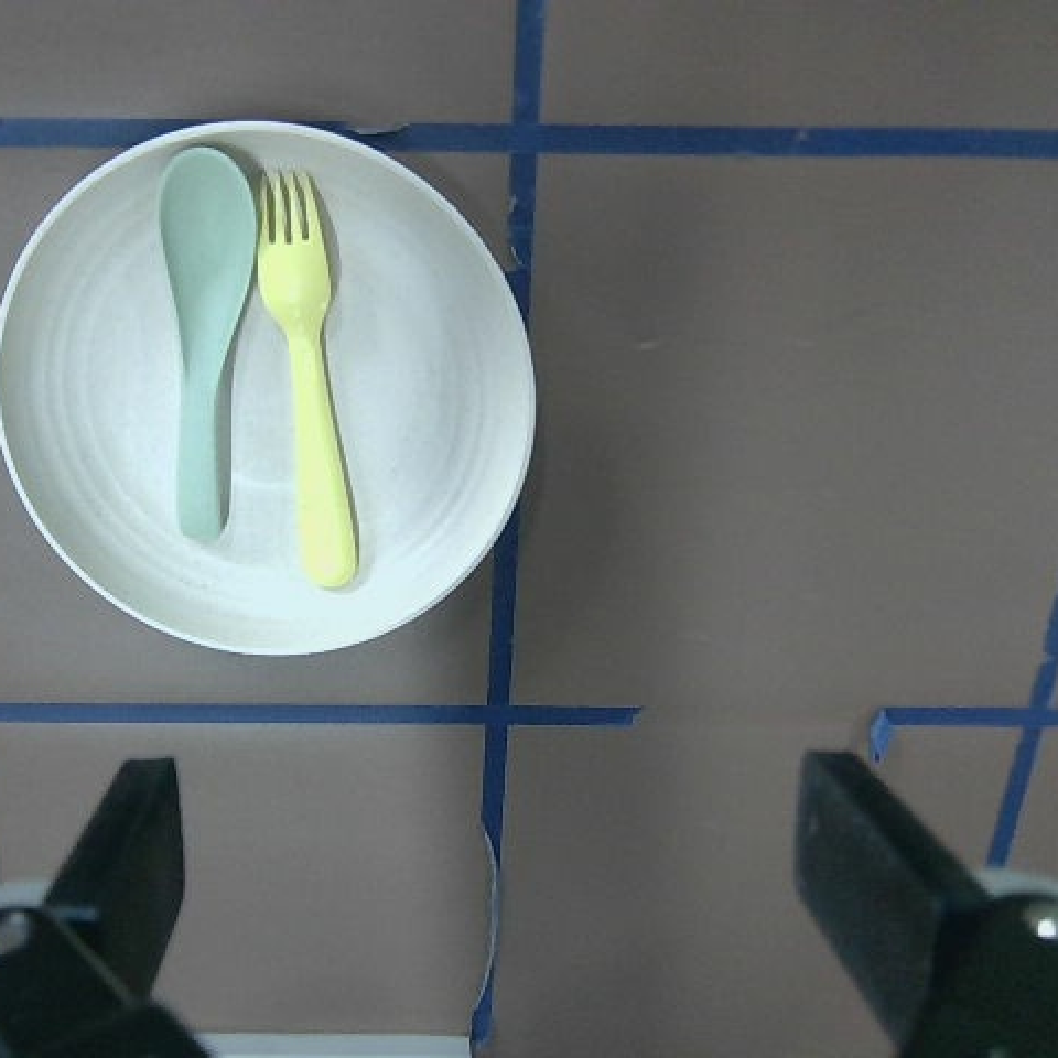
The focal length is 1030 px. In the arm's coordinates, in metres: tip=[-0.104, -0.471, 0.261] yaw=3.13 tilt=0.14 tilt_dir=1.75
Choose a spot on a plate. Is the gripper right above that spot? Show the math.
Plate: at (426, 336)
Spot straight below the gripper: (438, 405)
Offset right in the picture ≈ -0.004 m
Offset up in the picture ≈ 0.027 m
Picture right, in the arm's axes = (cos(yaw), sin(yaw)) = (cos(3.13), sin(3.13)) = (-1.000, 0.012)
Picture up, in the arm's axes = (-sin(yaw), cos(yaw)) = (-0.012, -1.000)
Move = offset right · picture right + offset up · picture up = -0.004 · (-1.000, 0.012) + 0.027 · (-0.012, -1.000) = (0.004, -0.027) m
New position = tip + move = (-0.104, -0.471) + (0.004, -0.027) = (-0.100, -0.498) m
Length of the move = √(0.004² + (-0.027)²) = 0.027 m
Lined up (within 0.02 m)? 0.027 ≥ 0.02, so no
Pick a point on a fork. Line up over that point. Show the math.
Fork: at (294, 274)
Spot straight below the gripper: (438, 405)
Offset right in the picture ≈ -0.051 m
Offset up in the picture ≈ 0.052 m
Picture right, in the arm's axes = (cos(yaw), sin(yaw)) = (cos(3.13), sin(3.13)) = (-1.000, 0.012)
Picture up, in the arm's axes = (-sin(yaw), cos(yaw)) = (-0.012, -1.000)
Move = offset right · picture right + offset up · picture up = -0.051 · (-1.000, 0.012) + 0.052 · (-0.012, -1.000) = (0.050, -0.053) m
New position = tip + move = (-0.104, -0.471) + (0.050, -0.053) = (-0.054, -0.524) m
Length of the move = √(0.050² + (-0.053)²) = 0.073 m
Already lined up (within 0.02 m)? 0.073 ≥ 0.02, so no
